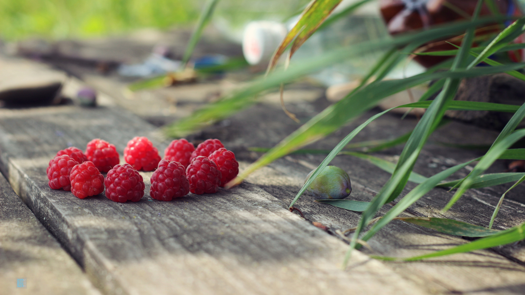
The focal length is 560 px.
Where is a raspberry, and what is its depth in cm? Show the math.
Location: (124, 184)
Edge pixels: (106, 177), (143, 192)
Size in pixels = sqrt((143 - 106)^2 + (192 - 177)^2) = 40 px
True size: about 2.0 cm
Depth = focal length * true size / size in pixels = 560 * 2.0 / 40 = 28.0 cm
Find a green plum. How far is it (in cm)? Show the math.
Location: (330, 184)
Edge pixels: (304, 181), (350, 184)
Size in pixels = sqrt((350 - 304)^2 + (184 - 181)^2) = 46 px
True size: about 2.4 cm
Depth = focal length * true size / size in pixels = 560 * 2.4 / 46 = 29.2 cm
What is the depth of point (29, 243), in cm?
24.4
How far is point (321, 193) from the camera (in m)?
0.290
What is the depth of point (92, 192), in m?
0.283
